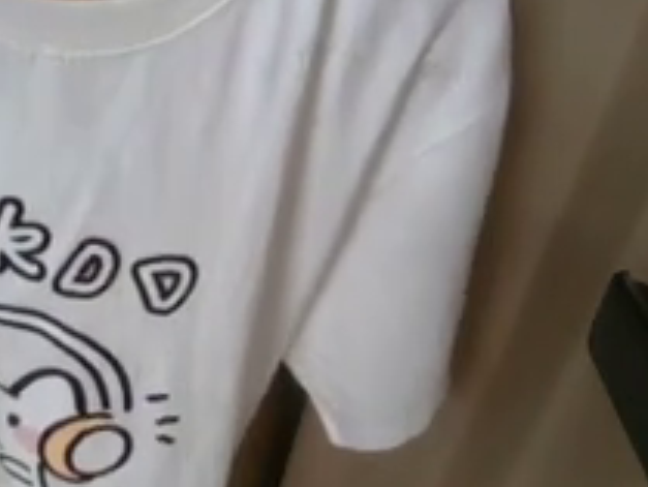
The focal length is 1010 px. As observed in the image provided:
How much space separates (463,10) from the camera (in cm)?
51.9

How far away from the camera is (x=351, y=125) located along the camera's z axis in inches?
20.97

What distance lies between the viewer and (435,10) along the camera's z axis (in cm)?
51.0

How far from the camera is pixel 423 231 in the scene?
590 mm

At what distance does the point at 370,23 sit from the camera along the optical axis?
49.8 centimetres

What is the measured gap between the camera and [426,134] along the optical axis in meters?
0.556

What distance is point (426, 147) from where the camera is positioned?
55.9 cm
